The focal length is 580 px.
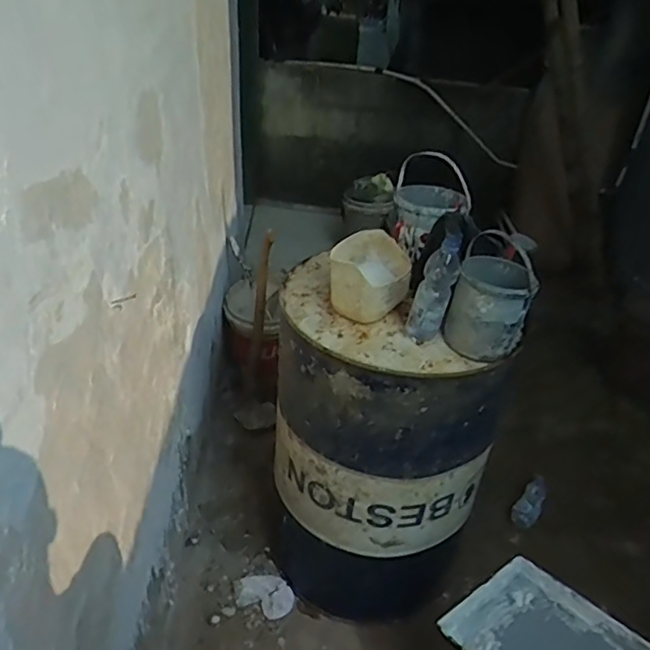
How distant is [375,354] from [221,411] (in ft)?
4.334

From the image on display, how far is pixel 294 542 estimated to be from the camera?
6.304ft

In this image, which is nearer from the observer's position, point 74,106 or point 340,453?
point 74,106

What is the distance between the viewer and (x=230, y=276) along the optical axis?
8.738ft

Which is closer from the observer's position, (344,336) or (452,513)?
(344,336)

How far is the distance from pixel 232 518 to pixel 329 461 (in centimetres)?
84.2

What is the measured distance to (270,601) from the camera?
1734 millimetres

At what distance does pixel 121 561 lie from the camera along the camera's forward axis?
3.598ft

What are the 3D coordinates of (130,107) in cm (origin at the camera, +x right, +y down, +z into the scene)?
(-36.2, -40.6, 108.1)

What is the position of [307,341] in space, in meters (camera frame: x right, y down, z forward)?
(-0.038, 0.036, 1.243)

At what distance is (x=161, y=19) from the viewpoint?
1294 millimetres

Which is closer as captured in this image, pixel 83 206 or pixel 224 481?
pixel 83 206

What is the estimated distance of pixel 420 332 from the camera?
4.165 ft

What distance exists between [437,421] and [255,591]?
35.61 inches

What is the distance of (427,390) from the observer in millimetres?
1195

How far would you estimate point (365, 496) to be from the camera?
1.398 m

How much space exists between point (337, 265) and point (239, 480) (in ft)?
4.111

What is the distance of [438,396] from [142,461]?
641 millimetres

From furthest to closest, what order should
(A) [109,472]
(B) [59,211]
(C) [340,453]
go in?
(C) [340,453] > (A) [109,472] > (B) [59,211]

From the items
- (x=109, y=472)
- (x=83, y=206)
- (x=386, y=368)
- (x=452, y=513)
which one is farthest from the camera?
(x=452, y=513)

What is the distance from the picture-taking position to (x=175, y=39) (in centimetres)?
145.0

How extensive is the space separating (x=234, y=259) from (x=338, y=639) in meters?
1.605

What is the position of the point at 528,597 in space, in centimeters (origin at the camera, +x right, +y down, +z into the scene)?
(45.3, 60.5, 128.6)
